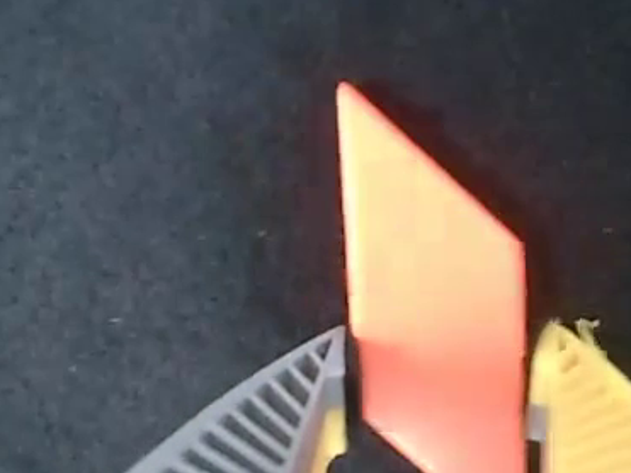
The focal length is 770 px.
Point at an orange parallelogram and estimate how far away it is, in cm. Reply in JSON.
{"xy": [437, 271], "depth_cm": 11.7}
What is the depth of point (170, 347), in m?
0.130
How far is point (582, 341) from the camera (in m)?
0.124
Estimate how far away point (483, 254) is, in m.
0.117
